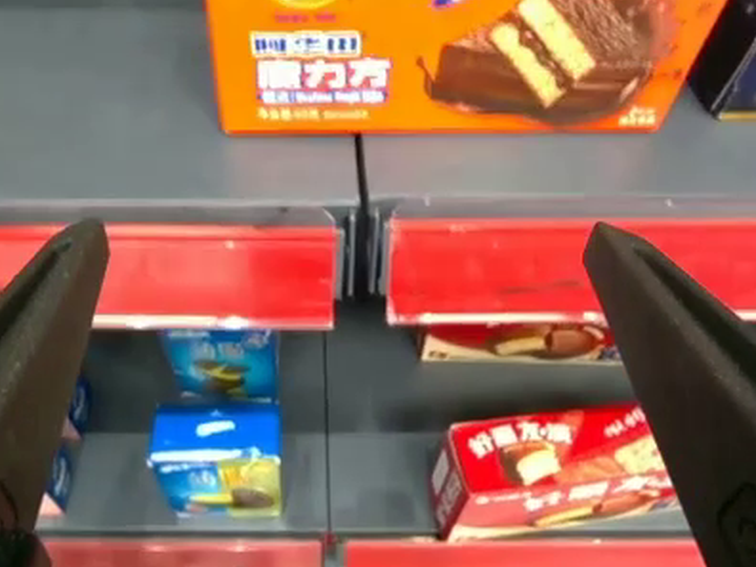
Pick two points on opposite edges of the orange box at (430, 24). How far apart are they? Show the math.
True size ≈ 16.9 cm
Edges: (210, 24), (711, 24)
Size in the image = 711 - 210 = 501 px
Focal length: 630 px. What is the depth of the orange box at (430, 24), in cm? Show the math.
Distance = focal length · true size / size in the image = 630 · 16.9 / 501 = 21.3 cm
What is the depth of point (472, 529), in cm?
51.3
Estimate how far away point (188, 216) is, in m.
0.223
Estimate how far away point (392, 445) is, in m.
0.592
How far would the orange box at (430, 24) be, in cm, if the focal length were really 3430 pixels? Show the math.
Distance = focal length · true size / size in the image = 3430 · 16.9 / 501 = 115.7 cm
